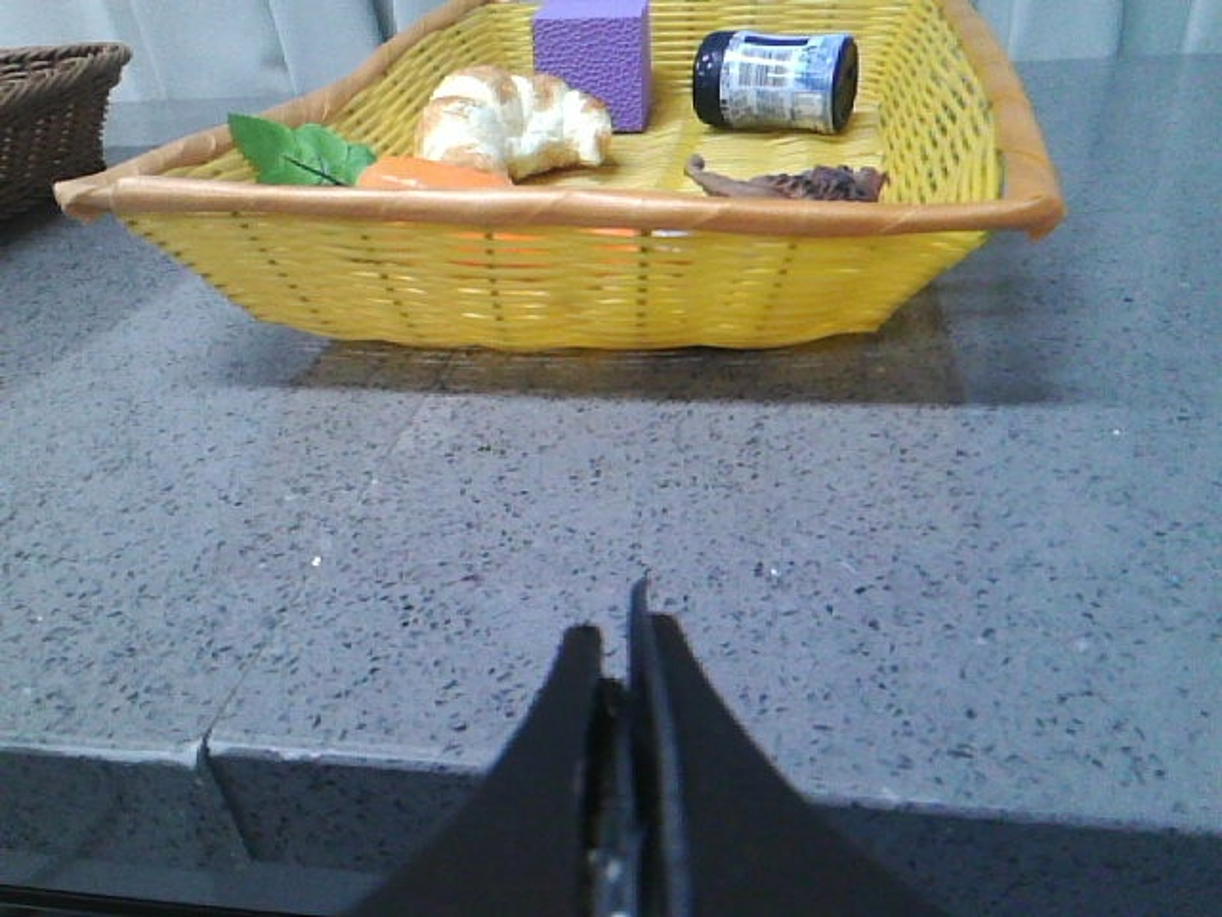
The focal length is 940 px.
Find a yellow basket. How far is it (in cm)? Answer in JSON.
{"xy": [573, 268], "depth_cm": 27.6}
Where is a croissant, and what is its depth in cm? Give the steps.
Location: (506, 119)
Edges: (420, 113), (609, 138)
Size in the image = sqrt((609 - 420)**2 + (138 - 113)**2) = 191 px
True size ~ 9.2 cm
Distance = focal length * true size / size in the image = 940 * 9.2 / 191 = 45.3 cm
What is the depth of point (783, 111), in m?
0.49
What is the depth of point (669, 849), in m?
0.07
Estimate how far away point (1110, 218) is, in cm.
40.2
